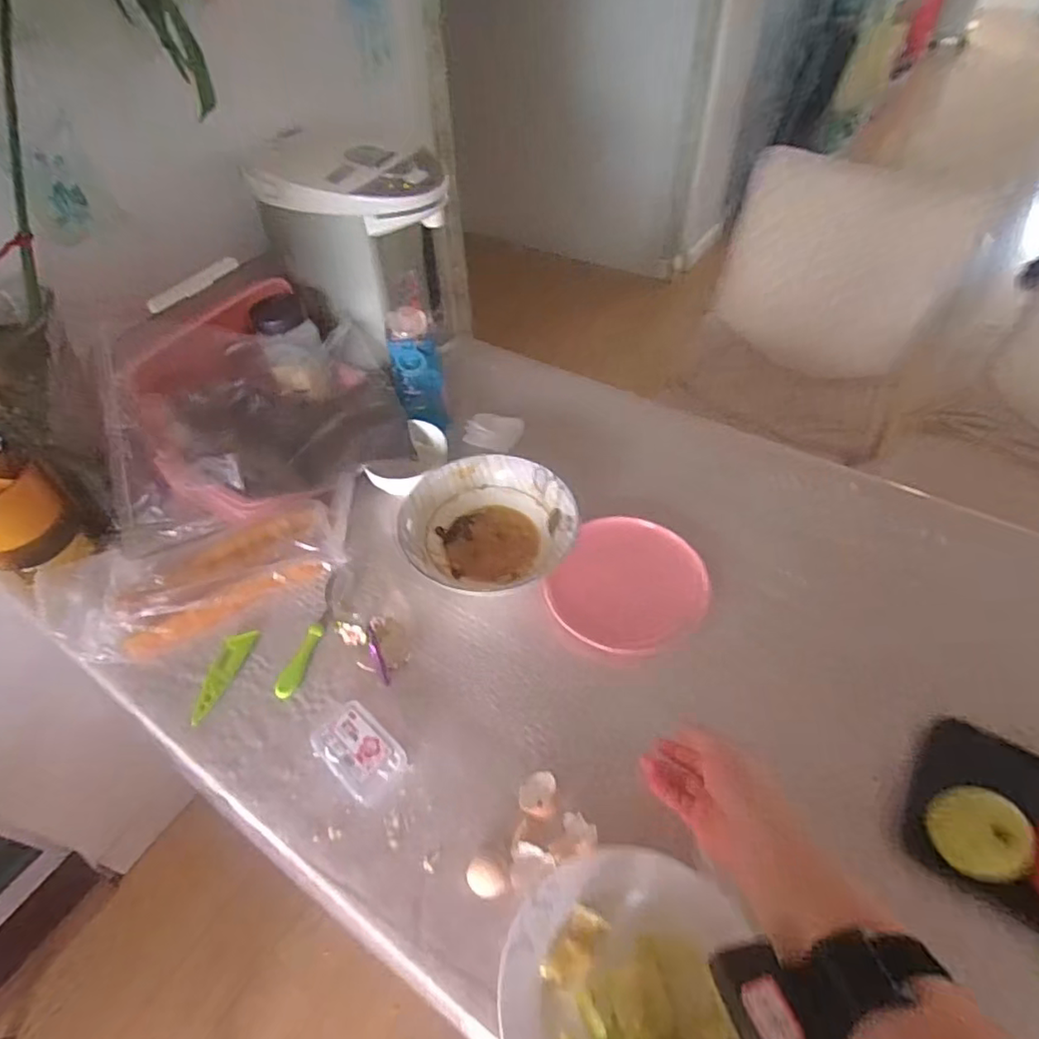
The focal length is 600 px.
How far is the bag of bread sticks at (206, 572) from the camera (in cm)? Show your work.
Edge pixels: (35, 603), (343, 533)
Real span ≈ 38.6 cm
Apparent span = √((343 - 35)² + (603 - 533)²) = 316 px
Depth = focal length · real span / apparent span = 600 · 38.6 / 316 = 73.3 cm
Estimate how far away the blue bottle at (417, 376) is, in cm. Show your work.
Edge pixels: (407, 305), (426, 422)
Real span ≈ 16.7 cm
Apparent span = √((426 - 407)² + (422 - 305)²) = 119 px
Depth = focal length · real span / apparent span = 600 · 16.7 / 119 = 84.2 cm
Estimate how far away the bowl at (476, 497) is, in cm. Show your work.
Edge pixels: (395, 524), (580, 524)
Real span ≈ 22.7 cm
Apparent span = 580 - 395 = 185 px
Depth = focal length · real span / apparent span = 600 · 22.7 / 185 = 73.6 cm
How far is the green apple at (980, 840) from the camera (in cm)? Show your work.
Edge pixels: (926, 833), (1036, 833)
Real span ≈ 8.9 cm
Apparent span = 1036 - 926 = 110 px
Depth = focal length · real span / apparent span = 600 · 8.9 / 110 = 48.5 cm
